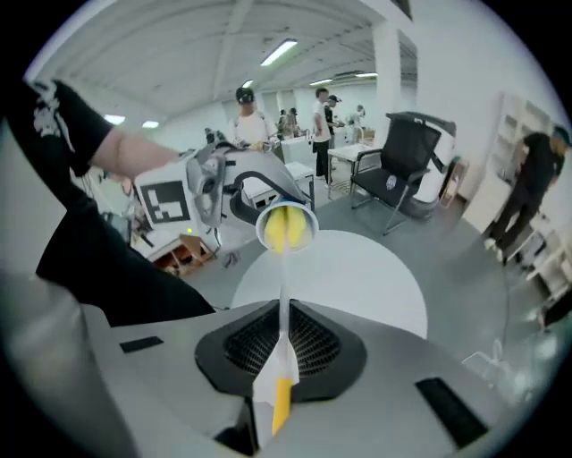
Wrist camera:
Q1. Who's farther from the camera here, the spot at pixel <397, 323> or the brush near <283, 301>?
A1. The spot at pixel <397, 323> is farther.

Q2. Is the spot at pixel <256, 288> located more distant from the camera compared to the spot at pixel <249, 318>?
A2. yes

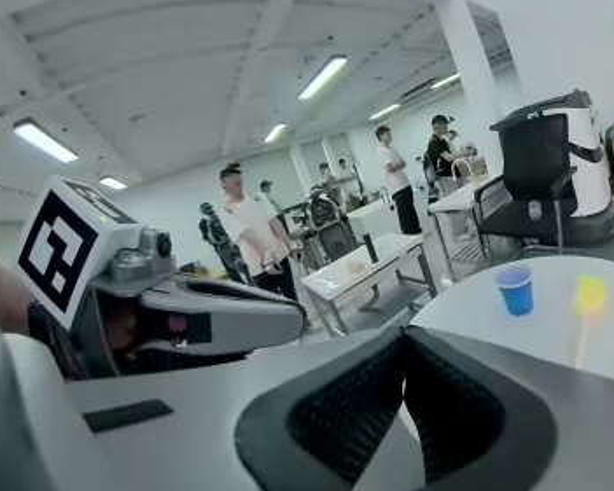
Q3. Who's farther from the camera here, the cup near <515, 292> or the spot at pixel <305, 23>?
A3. The spot at pixel <305, 23> is farther.

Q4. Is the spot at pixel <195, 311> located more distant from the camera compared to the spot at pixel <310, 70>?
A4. no

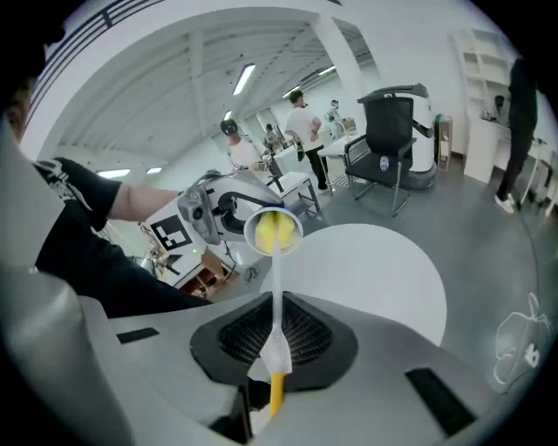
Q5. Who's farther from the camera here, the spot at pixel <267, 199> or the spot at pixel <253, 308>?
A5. The spot at pixel <267, 199> is farther.

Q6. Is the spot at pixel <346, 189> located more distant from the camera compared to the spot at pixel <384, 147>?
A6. yes

